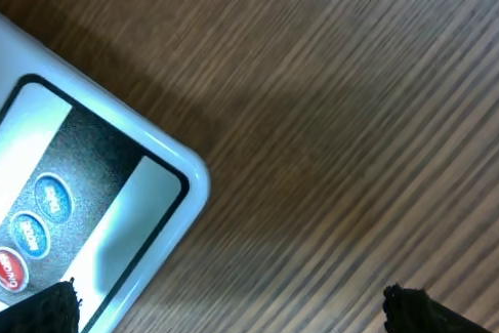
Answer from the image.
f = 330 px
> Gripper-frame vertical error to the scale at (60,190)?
Up 28 mm.
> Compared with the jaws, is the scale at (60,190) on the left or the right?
Left.
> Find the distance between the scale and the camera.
98 mm.
